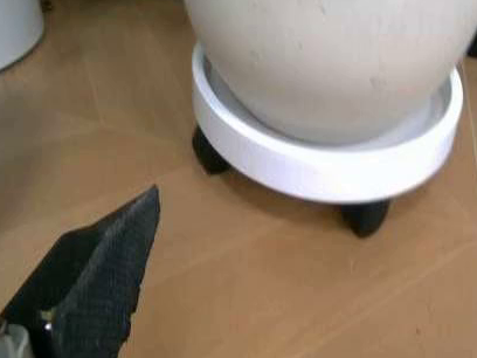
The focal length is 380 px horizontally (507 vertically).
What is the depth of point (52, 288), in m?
0.078
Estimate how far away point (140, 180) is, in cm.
55.5
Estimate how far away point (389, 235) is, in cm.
51.7
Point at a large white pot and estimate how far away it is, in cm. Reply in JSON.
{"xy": [333, 18], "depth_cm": 34.8}
